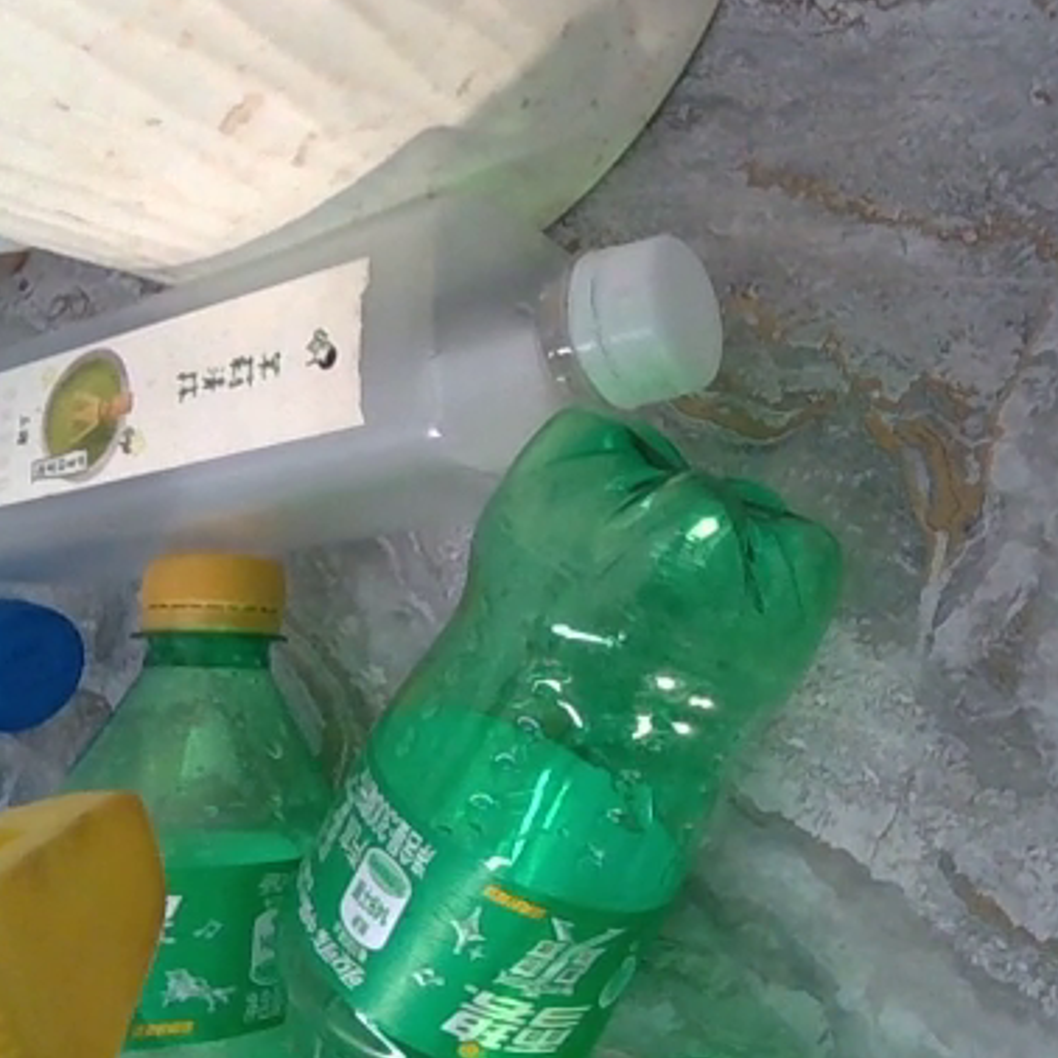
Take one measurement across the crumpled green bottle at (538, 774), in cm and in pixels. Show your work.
Real span ≈ 5.6 cm
Opposite edges: (394, 699), (692, 855)
Span in pixels = sqrt((692 - 394)^2 + (855 - 699)^2) = 336 px
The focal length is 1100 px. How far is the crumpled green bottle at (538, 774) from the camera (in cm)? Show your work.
Depth = focal length * real span / span in pixels = 1100 * 5.6 / 336 = 18.3 cm
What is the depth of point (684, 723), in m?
0.17
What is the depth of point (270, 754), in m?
0.23
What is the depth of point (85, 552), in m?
0.25
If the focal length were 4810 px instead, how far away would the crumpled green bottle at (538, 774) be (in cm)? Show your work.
Depth = focal length * real span / span in pixels = 4810 * 5.6 / 336 = 80.2 cm
